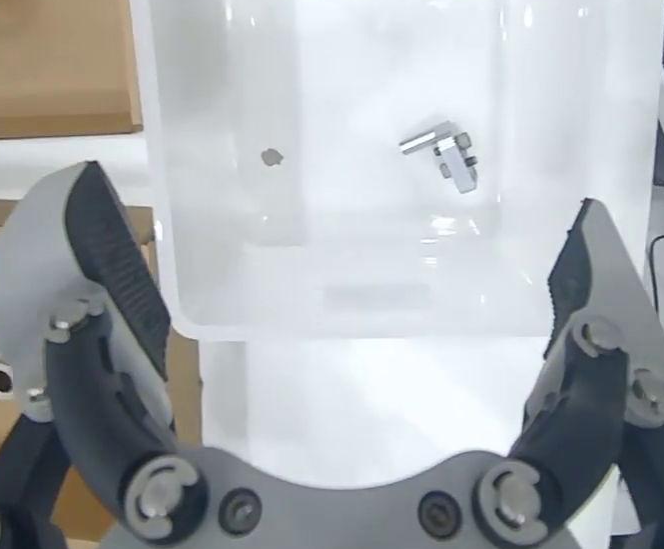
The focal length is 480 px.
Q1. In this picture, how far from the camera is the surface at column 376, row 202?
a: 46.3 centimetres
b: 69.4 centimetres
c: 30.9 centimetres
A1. c: 30.9 centimetres

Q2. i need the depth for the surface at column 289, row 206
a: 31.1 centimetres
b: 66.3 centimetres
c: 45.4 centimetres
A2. a: 31.1 centimetres

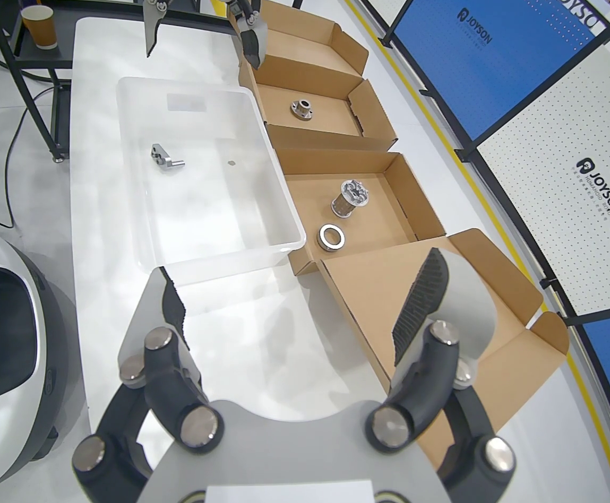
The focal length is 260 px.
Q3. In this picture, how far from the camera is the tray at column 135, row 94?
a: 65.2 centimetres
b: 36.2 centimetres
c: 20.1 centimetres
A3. b: 36.2 centimetres

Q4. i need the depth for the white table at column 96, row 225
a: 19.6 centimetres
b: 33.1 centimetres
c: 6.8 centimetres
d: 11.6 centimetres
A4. b: 33.1 centimetres

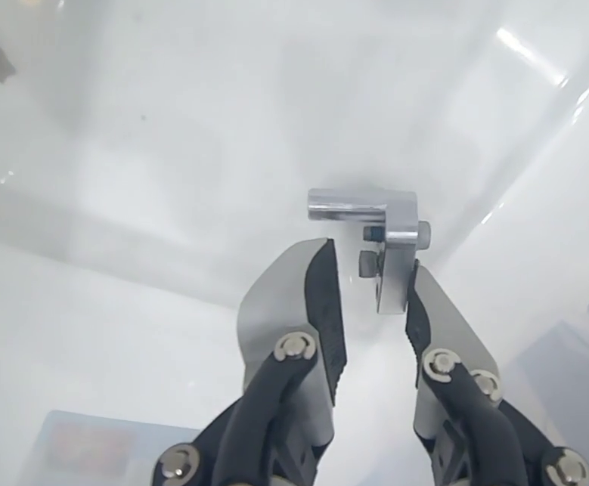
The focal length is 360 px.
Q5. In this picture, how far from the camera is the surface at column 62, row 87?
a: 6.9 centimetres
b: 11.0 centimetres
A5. b: 11.0 centimetres

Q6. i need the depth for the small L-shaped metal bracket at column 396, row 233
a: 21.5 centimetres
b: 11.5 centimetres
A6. b: 11.5 centimetres

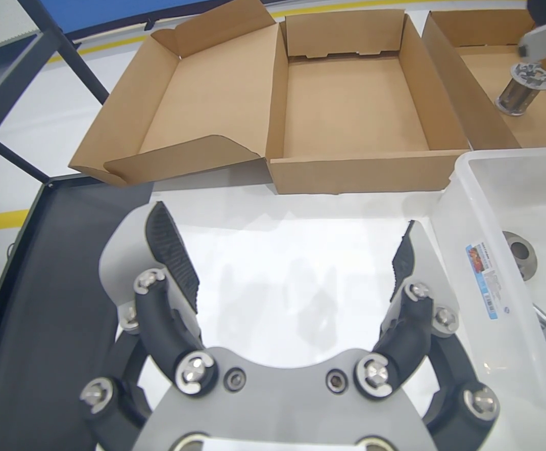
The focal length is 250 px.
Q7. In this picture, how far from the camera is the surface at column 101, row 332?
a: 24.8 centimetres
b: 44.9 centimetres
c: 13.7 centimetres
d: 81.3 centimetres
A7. b: 44.9 centimetres

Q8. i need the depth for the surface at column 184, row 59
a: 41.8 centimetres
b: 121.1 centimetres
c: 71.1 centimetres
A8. a: 41.8 centimetres

